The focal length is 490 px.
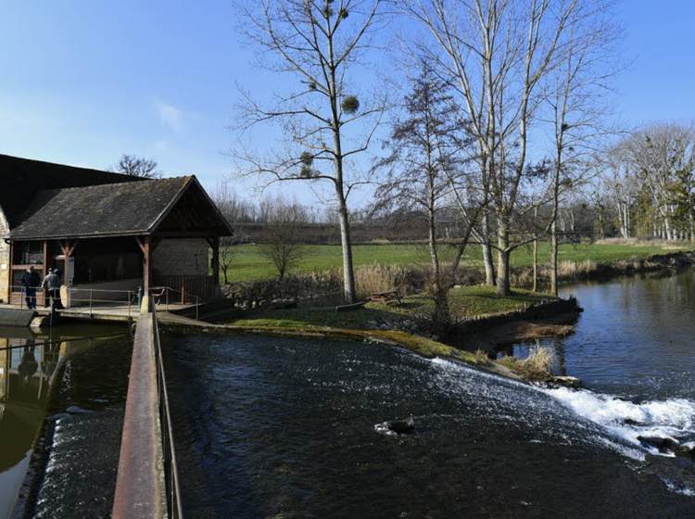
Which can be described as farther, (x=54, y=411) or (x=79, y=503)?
(x=54, y=411)

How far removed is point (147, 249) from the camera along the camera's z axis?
17375mm

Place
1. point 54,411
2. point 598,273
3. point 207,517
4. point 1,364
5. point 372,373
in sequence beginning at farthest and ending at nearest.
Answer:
1. point 598,273
2. point 1,364
3. point 372,373
4. point 54,411
5. point 207,517

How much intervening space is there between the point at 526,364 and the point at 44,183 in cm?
2336

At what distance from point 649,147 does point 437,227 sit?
52.1m

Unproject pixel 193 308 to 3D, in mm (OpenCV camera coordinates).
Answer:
(-5537, 1746, 17656)

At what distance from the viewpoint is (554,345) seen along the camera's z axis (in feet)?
58.1

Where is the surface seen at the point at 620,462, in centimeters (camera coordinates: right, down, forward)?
(413, 308, 745)

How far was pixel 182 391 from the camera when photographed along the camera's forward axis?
984 centimetres

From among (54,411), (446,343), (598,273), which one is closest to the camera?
(54,411)

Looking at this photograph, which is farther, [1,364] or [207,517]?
[1,364]

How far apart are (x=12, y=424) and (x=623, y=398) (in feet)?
41.1

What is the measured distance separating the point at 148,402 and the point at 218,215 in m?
14.7

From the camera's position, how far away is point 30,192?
22969 millimetres

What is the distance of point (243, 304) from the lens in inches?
906

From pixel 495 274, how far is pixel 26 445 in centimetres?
2772

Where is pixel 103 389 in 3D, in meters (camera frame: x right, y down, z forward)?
(-5.07, 2.70, 10.21)

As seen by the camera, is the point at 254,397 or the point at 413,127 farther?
the point at 413,127

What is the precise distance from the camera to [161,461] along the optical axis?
15.9ft

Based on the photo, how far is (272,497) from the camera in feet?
19.5

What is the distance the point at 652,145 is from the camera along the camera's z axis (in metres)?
62.4

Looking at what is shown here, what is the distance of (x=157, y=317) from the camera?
15.8m

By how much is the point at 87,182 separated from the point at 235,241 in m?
13.0
